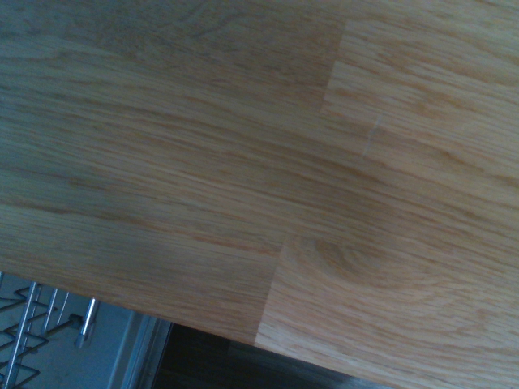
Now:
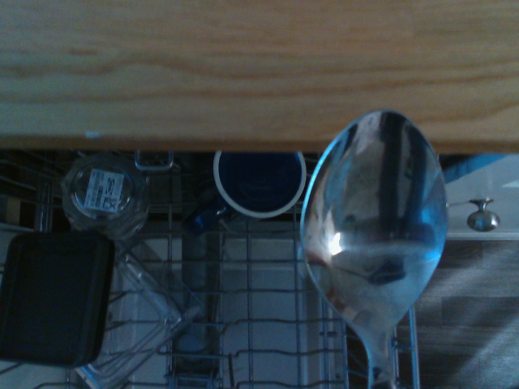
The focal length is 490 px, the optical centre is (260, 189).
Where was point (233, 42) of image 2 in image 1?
out of view
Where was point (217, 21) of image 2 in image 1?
out of view
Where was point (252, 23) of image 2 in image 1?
out of view
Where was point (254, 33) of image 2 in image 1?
out of view
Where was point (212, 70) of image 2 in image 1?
out of view
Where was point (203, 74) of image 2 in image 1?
out of view
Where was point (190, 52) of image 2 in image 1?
out of view
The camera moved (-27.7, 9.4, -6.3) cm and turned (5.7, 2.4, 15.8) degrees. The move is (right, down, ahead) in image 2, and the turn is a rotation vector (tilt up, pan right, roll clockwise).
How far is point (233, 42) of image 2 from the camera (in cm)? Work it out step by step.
Same point in image 1: out of view, so can't triangulate
Depth: about 27.0 cm
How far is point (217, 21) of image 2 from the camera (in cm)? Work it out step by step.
Same point in image 1: out of view, so can't triangulate
Depth: about 27.2 cm
